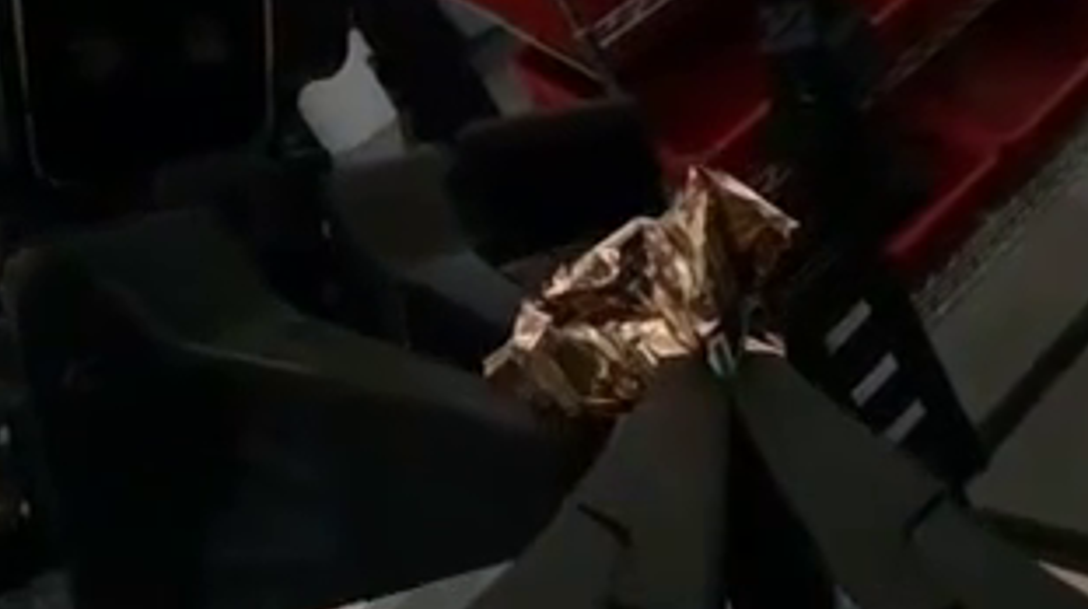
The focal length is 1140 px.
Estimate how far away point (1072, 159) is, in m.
2.27
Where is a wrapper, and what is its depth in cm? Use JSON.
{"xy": [648, 306], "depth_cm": 10.7}
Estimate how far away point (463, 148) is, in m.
0.21
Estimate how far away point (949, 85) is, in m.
2.17
